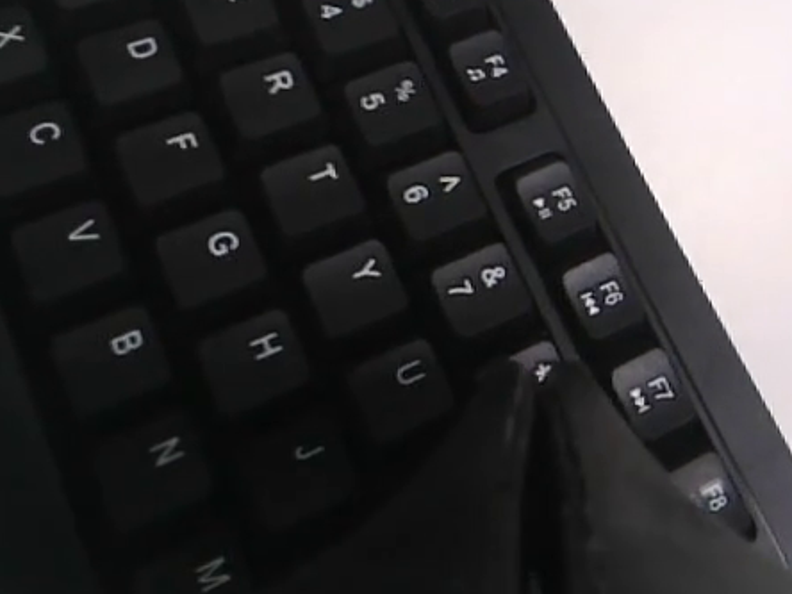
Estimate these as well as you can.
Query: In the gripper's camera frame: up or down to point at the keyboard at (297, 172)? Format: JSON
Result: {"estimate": "up"}
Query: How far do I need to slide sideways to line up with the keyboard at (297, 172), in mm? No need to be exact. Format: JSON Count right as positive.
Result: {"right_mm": -40}
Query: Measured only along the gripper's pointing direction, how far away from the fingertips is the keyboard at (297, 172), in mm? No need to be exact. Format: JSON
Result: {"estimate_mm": 43}
